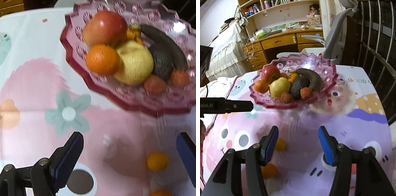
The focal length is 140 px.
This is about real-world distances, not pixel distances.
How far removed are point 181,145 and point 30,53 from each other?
271mm

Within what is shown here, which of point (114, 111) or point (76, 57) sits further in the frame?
point (114, 111)

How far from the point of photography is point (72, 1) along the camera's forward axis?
1.898 ft

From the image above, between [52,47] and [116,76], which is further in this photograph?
[52,47]

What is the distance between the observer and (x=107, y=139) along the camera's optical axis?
19.9 centimetres

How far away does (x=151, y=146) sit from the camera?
20.1 cm

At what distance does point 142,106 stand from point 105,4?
218 millimetres

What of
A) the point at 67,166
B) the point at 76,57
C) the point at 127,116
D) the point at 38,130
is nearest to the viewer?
the point at 67,166

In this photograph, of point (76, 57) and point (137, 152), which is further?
point (137, 152)

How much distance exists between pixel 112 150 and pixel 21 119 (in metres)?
0.149

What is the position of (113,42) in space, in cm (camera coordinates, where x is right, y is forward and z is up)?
(1.9, 17.7, 7.5)

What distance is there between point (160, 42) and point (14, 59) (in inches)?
11.26

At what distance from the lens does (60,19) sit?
0.270 metres

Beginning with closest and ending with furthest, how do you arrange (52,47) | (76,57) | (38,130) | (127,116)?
(76,57)
(38,130)
(127,116)
(52,47)

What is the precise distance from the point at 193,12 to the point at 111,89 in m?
0.729

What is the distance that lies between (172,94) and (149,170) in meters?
0.125

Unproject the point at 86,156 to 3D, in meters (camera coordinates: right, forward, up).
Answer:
(-0.020, 0.187, -0.083)

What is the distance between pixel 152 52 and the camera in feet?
0.676

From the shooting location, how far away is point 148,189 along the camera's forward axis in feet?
0.575

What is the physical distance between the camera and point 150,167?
0.569 feet

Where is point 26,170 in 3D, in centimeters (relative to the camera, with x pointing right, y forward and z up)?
(-5.0, 7.4, -4.6)

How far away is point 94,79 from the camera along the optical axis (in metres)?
0.158

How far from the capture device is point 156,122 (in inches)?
8.51
